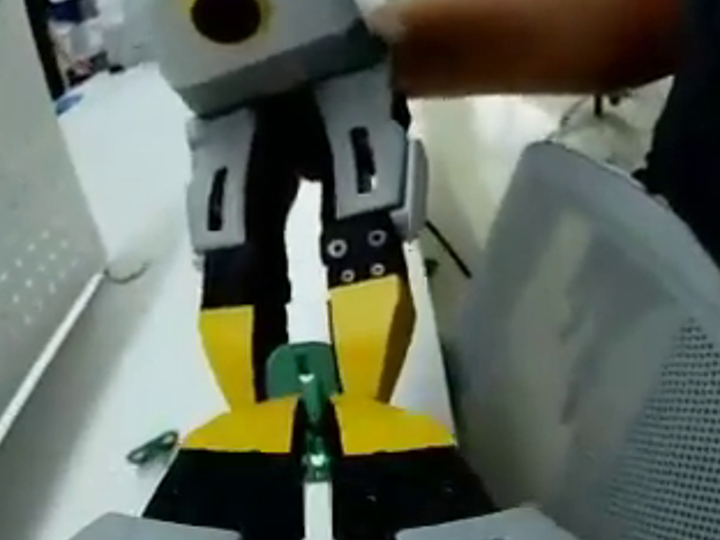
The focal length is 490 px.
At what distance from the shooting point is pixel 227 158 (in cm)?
17.5

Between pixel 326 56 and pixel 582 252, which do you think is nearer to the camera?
pixel 326 56

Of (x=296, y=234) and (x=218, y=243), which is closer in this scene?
(x=218, y=243)

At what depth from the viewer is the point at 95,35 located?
352.9 cm

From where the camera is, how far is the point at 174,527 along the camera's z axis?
6.1 centimetres

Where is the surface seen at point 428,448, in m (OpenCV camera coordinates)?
(0.013, 0.035, 0.090)

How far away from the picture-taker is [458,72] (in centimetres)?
26.6

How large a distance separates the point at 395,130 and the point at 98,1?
470.2 cm

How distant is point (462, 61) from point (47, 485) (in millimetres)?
419

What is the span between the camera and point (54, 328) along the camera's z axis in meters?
0.429

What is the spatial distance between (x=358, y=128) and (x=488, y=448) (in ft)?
0.810

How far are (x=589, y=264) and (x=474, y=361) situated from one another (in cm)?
12.2

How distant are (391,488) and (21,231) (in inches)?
17.69

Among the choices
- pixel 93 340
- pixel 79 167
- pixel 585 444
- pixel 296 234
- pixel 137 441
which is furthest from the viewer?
pixel 79 167

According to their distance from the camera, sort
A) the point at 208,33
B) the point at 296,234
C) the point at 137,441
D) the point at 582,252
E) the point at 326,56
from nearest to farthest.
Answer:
the point at 208,33
the point at 326,56
the point at 582,252
the point at 137,441
the point at 296,234

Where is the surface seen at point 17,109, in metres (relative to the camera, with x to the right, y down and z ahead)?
(-0.329, -0.141, 0.369)

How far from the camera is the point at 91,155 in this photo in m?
0.888

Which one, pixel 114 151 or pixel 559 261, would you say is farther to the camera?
pixel 114 151

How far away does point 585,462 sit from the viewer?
0.244 metres

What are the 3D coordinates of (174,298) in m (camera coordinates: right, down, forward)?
(-0.189, 0.035, 0.481)

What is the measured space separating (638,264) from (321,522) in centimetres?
23.5

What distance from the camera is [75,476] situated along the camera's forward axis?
308 millimetres

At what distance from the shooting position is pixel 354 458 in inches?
3.55
